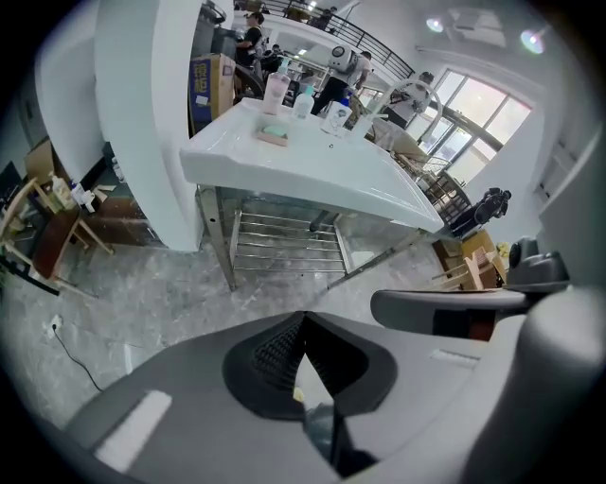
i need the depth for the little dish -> 35.0cm.
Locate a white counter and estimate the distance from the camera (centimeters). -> x=322, y=180, 21.7cm
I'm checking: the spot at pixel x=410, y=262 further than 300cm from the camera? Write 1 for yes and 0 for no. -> 0
